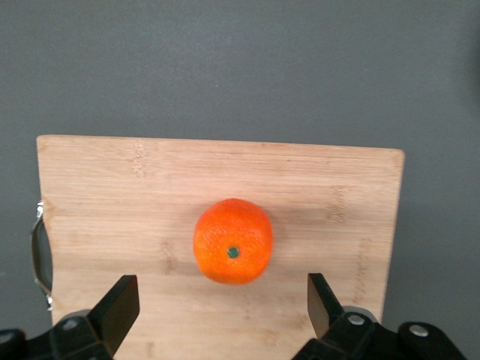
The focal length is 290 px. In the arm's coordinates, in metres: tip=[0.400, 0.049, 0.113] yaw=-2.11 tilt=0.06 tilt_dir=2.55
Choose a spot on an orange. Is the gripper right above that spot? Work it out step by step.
Orange: at (234, 234)
Going straight down, the gripper lands at: (228, 256)
Gap right in the picture ≈ 0.006 m
Gap up in the picture ≈ 0.016 m
Picture right, in the arm's axes = (cos(yaw), sin(yaw)) = (cos(-2.11), sin(-2.11)) = (-0.513, -0.858)
Picture up, in the arm's axes = (-sin(yaw), cos(yaw)) = (0.858, -0.513)
Move = gap right × picture right + gap up × picture up = 0.006 × (-0.513, -0.858) + 0.016 × (0.858, -0.513) = (0.011, -0.013) m
New position = tip + move = (0.400, 0.049) + (0.011, -0.013) = (0.411, 0.036) m
Distance to move = √(0.011² + (-0.013)²) = 0.017 m
Lined up (within 0.02 m)? 0.017 < 0.02, so yes
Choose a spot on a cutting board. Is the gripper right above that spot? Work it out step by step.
Cutting board: at (125, 199)
Going straight down, the gripper lands at: (228, 256)
Gap right in the picture ≈ -0.097 m
Gap up in the picture ≈ 0.034 m
Picture right, in the arm's axes = (cos(yaw), sin(yaw)) = (cos(-2.11), sin(-2.11)) = (-0.513, -0.858)
Picture up, in the arm's axes = (-sin(yaw), cos(yaw)) = (0.858, -0.513)
Move = gap right × picture right + gap up × picture up = -0.097 × (-0.513, -0.858) + 0.034 × (0.858, -0.513) = (0.079, 0.066) m
New position = tip + move = (0.400, 0.049) + (0.079, 0.066) = (0.479, 0.115) m
Distance to move = √(0.079² + 0.066²) = 0.103 m
Lined up (within 0.02 m)? 0.103 ≥ 0.02, so no
